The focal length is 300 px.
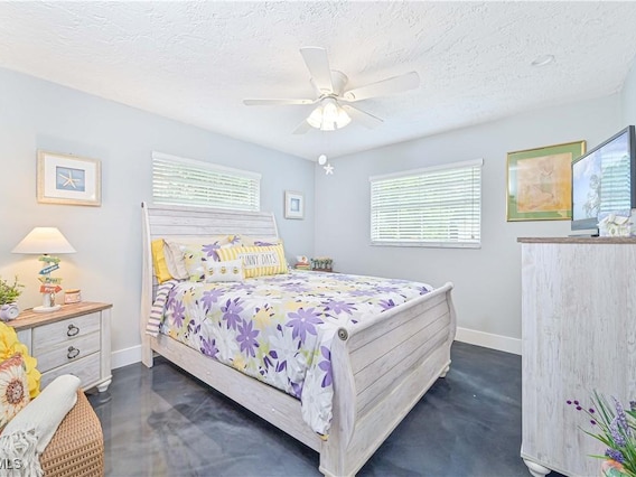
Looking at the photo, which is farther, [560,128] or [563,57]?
[560,128]

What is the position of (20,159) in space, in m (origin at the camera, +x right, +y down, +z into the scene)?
(-2.41, -0.64, 2.30)

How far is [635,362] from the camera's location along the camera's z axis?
1.38m

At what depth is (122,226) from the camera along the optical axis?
9.57 feet

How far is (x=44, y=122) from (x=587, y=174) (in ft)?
13.6

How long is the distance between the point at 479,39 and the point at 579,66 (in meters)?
1.01

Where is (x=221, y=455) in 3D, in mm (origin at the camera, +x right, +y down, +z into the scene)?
(-575, 1276, 1734)

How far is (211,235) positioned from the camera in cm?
354

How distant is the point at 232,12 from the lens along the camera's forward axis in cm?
174

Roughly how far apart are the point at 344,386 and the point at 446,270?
2.86m

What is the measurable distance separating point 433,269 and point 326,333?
2.81 meters

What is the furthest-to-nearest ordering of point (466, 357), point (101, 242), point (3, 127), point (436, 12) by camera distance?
point (466, 357), point (101, 242), point (3, 127), point (436, 12)

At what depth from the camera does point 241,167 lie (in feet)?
13.4

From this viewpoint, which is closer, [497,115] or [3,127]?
[3,127]

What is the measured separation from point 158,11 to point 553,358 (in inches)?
114

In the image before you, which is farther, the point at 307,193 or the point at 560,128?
the point at 307,193

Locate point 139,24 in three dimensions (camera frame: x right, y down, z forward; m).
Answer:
(-1.11, -1.33, 1.80)

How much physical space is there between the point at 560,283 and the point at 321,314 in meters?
1.23

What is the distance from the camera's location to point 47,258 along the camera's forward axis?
2.23 metres

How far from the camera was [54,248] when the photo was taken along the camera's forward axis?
7.14ft

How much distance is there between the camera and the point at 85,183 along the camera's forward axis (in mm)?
2626

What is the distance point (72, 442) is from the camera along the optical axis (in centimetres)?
115

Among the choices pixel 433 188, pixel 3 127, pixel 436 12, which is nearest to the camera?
pixel 436 12
